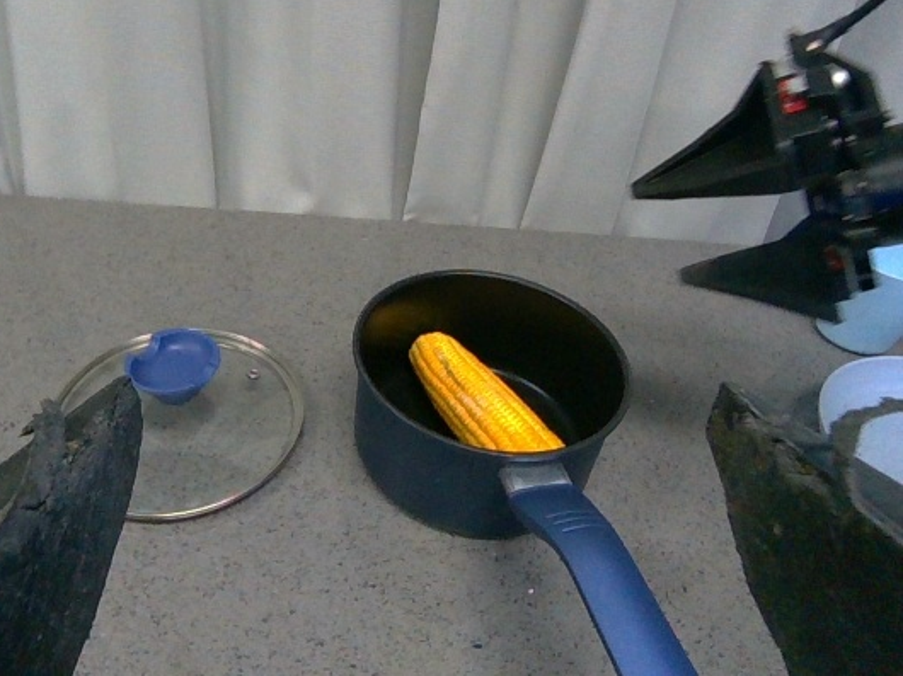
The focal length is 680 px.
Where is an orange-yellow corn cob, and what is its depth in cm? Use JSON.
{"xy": [484, 412], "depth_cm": 41.0}
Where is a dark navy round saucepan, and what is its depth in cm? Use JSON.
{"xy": [525, 331], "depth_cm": 48.6}
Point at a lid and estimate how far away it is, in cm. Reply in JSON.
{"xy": [212, 446], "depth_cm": 44.9}
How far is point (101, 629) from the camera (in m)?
0.35
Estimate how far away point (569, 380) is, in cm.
46.4
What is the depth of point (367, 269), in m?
0.64
